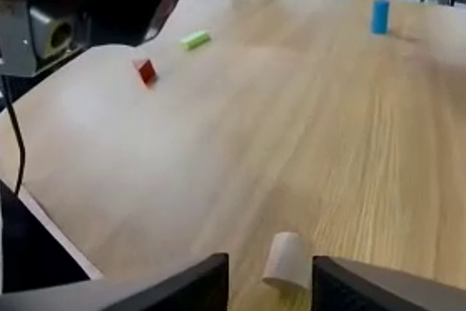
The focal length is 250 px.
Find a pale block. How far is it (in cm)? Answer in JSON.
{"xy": [284, 260], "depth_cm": 16.3}
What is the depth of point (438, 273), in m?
0.15
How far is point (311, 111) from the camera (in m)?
0.30
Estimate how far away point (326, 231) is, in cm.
19.1
